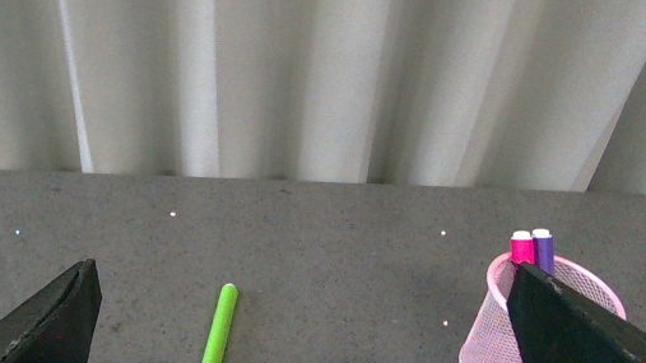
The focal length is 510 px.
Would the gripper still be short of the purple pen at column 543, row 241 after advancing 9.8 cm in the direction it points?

Yes

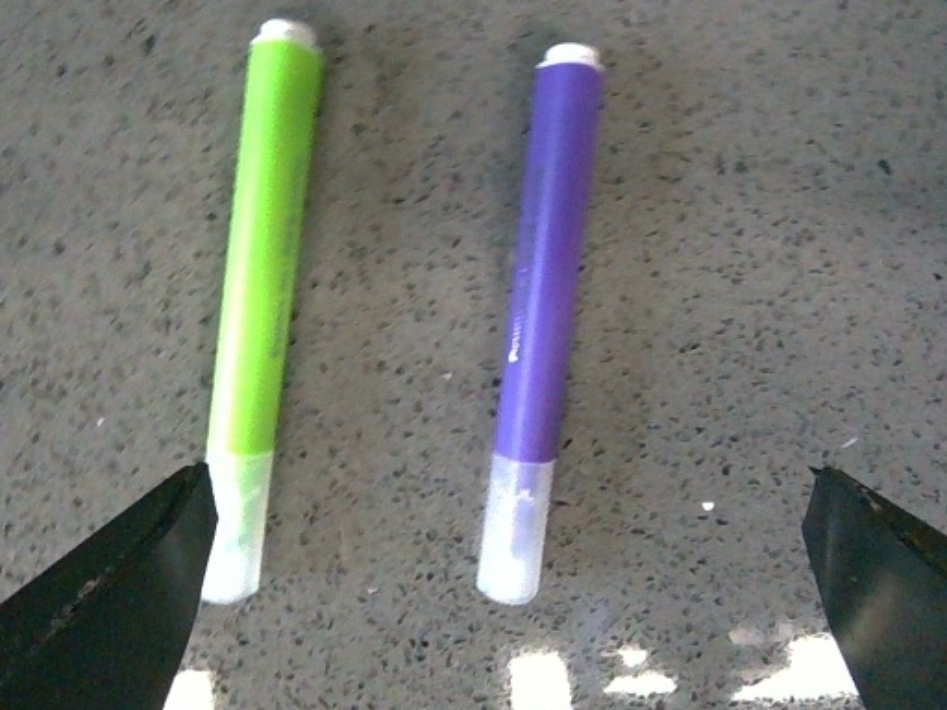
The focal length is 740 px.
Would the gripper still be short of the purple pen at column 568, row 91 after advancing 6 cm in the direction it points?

Yes

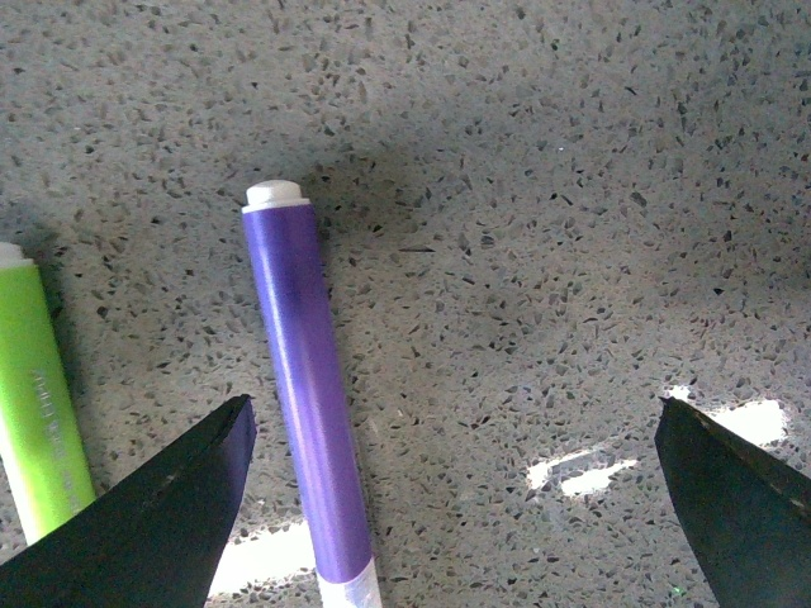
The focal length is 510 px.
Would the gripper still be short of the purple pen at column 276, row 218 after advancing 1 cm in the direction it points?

Yes

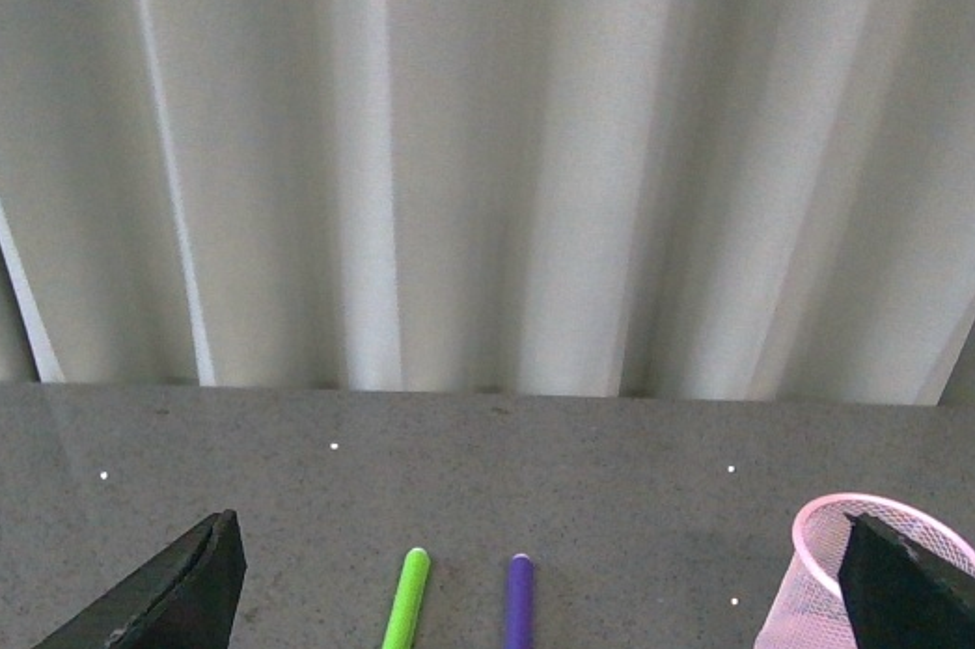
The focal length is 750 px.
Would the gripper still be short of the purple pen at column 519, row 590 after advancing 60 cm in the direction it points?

No

